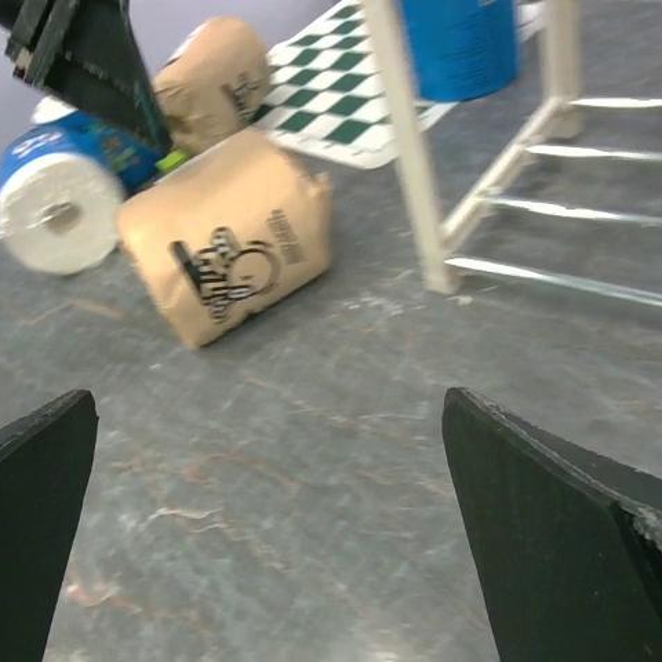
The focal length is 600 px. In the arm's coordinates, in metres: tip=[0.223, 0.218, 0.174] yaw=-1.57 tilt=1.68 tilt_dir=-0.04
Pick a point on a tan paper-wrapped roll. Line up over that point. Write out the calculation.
Tan paper-wrapped roll: pixel (226, 228)
Where the gripper would land: (405, 631)
Error right in the image ~ -0.060 m
Error up in the image ~ 0.218 m
Image right, in the arm's axes = (cos(yaw), sin(yaw)) = (cos(-1.57), sin(-1.57)) = (0.001, -1.000)
Image up, in the arm's axes = (-sin(yaw), cos(yaw)) = (1.000, 0.001)
Move = error right * image right + error up * image up = -0.060 * (0.001, -1.000) + 0.218 * (1.000, 0.001) = (0.218, 0.060) m
Goal = tip + move = (0.223, 0.218) + (0.218, 0.060) = (0.441, 0.278) m
Length of the move = sqrt(0.218**2 + 0.060**2) = 0.226 m
Lined up before the move (within 0.02 m)? 0.226 >= 0.02, so no
